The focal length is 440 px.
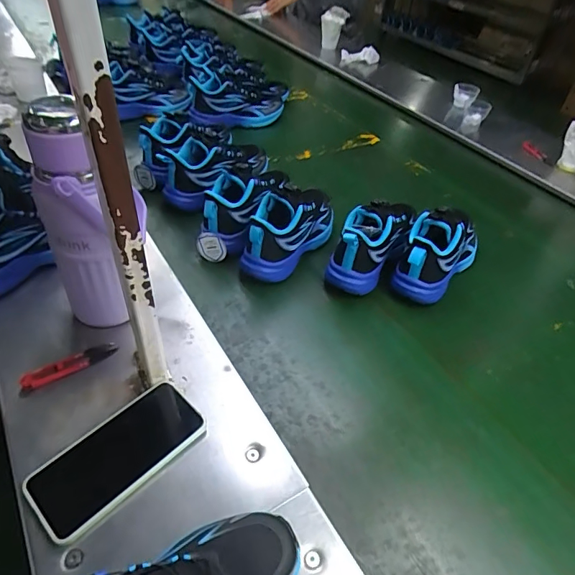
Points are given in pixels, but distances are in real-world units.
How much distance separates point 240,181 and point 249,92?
44.3 cm

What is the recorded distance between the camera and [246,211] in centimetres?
67.8

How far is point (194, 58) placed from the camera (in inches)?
46.91

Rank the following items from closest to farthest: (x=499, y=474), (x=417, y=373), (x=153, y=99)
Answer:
(x=499, y=474) → (x=417, y=373) → (x=153, y=99)

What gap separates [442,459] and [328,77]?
134.0 centimetres

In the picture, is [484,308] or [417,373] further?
[484,308]

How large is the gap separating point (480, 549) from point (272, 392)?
260mm

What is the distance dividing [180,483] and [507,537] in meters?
0.32

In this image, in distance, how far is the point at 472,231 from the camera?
0.74 meters

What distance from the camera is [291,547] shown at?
0.35 metres

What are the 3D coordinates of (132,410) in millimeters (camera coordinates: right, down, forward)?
(-162, 129, 461)

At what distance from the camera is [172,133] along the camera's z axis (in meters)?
0.82

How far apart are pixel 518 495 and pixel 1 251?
26.40 inches

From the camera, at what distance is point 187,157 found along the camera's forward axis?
0.77 m

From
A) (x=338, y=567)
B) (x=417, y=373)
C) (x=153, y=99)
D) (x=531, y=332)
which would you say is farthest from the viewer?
(x=153, y=99)

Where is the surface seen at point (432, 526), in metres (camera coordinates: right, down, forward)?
(0.141, 0.232, 0.429)

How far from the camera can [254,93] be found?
103.2 centimetres

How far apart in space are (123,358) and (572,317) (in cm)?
63.9

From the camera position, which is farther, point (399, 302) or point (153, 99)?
point (153, 99)

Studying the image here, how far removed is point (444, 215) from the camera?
63.6cm

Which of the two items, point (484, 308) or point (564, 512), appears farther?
point (484, 308)

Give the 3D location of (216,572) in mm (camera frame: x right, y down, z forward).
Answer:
(-50, 201, 310)

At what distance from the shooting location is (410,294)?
64.4cm
